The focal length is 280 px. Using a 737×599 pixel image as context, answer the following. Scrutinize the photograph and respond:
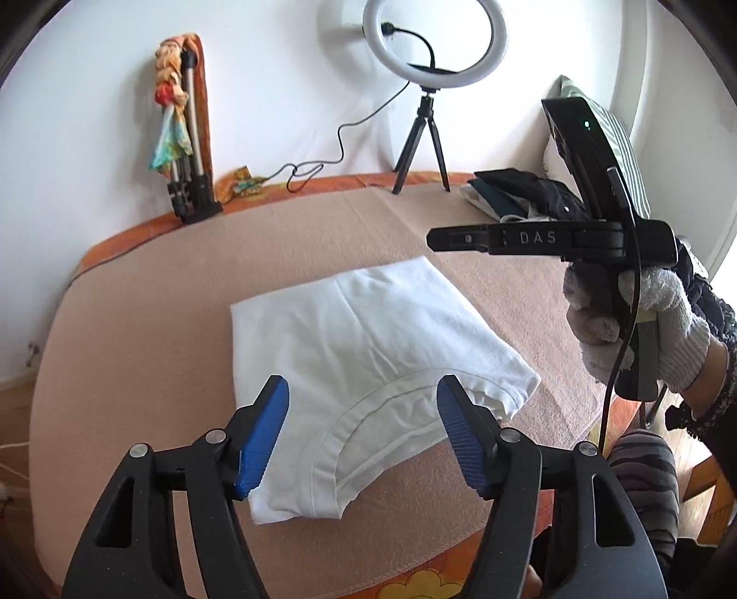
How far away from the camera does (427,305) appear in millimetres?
291

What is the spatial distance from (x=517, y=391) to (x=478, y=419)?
18.1cm

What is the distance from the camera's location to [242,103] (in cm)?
37.0

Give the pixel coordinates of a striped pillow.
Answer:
(622, 143)

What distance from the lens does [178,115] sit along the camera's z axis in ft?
0.931

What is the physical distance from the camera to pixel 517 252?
138 millimetres

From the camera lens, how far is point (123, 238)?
0.393 metres

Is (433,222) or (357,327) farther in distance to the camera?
(433,222)

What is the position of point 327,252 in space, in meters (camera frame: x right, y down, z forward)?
(-0.046, -0.067, 0.359)

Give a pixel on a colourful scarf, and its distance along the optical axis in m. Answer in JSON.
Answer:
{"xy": [189, 152], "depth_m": 0.339}

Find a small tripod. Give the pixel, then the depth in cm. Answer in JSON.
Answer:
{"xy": [425, 108], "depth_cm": 42.5}

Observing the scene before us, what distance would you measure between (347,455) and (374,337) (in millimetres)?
112

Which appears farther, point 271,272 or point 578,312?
point 271,272

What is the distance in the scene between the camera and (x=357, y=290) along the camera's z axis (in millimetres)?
293

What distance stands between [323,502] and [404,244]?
32.4 centimetres

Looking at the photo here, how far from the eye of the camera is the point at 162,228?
1.332 feet

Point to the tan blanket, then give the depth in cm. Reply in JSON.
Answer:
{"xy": [152, 323], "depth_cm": 26.0}

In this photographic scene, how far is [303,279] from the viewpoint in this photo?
1.061 feet

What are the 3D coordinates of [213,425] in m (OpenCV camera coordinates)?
(-0.123, 0.099, 0.193)

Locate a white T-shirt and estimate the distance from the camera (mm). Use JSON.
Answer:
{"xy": [364, 341], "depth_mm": 256}

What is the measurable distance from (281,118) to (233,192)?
6.48 inches

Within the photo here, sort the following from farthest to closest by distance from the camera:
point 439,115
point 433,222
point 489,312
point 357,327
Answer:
point 439,115 > point 433,222 > point 489,312 > point 357,327
